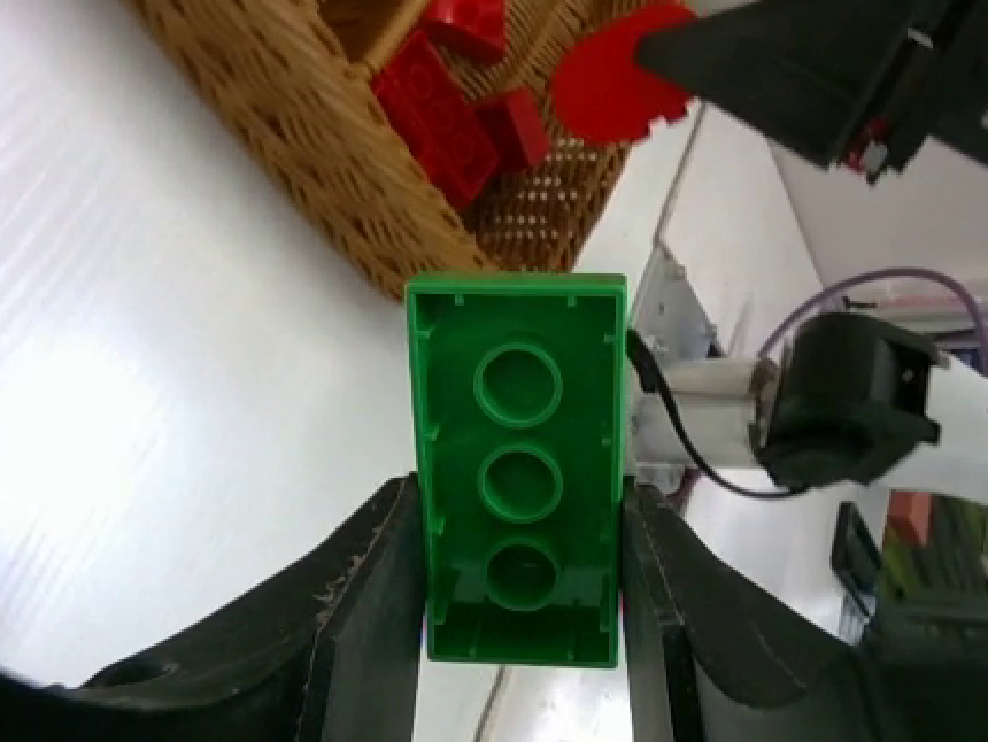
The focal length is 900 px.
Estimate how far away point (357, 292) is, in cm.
36.8
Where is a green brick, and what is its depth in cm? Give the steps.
Location: (518, 352)
Endpoints: (419, 472), (621, 472)
Apparent span = 621 − 419 = 202 px
True span ≈ 3.1 cm
Depth = focal length × true span / apparent span = 900 × 3.1 / 202 = 13.8 cm
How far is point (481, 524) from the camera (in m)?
0.14
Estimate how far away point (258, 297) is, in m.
0.33
